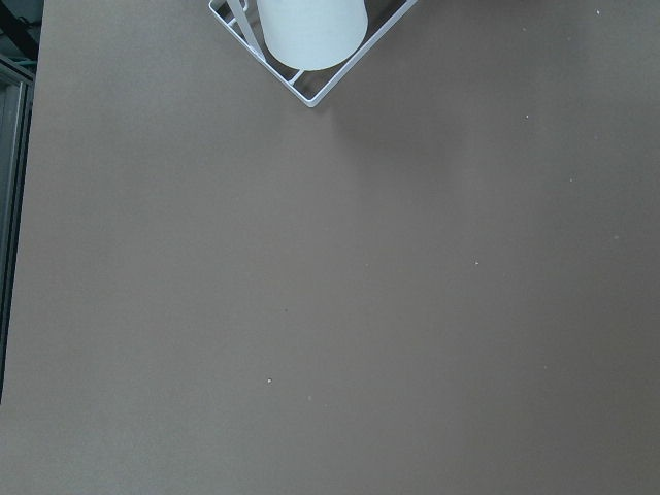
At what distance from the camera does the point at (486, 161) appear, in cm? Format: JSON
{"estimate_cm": 39.2}
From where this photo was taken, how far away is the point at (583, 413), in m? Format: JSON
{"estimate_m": 0.377}
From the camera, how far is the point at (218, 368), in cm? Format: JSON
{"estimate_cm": 39.5}
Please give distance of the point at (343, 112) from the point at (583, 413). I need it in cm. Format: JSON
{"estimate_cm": 30.8}
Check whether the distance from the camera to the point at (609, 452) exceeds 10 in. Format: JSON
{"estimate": true}
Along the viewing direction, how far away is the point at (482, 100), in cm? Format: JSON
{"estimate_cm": 39.4}
